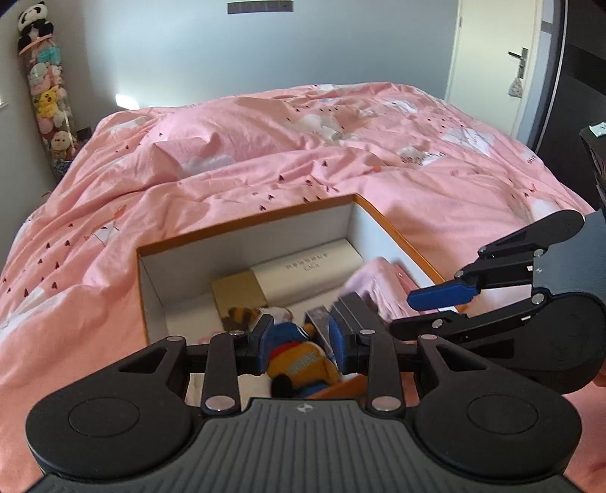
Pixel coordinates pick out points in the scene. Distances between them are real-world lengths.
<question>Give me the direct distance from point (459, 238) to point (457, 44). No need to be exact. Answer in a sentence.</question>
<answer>The distance of point (459, 238) from point (457, 44) is about 2495 millimetres.</answer>
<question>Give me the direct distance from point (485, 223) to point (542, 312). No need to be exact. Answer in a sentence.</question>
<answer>The distance of point (485, 223) from point (542, 312) is about 324 millimetres.</answer>
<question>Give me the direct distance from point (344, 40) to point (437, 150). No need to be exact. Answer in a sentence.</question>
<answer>The distance of point (344, 40) from point (437, 150) is about 1541 millimetres.</answer>
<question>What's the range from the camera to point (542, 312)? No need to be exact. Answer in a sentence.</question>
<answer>The distance from the camera to point (542, 312) comes out to 82 millimetres.</answer>
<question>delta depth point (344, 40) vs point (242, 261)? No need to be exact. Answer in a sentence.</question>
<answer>The camera's distance to point (344, 40) is greater than its distance to point (242, 261) by 1235 millimetres.</answer>
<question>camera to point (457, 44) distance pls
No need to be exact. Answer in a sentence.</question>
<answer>In this image, the depth of point (457, 44) is roughly 1680 millimetres.</answer>
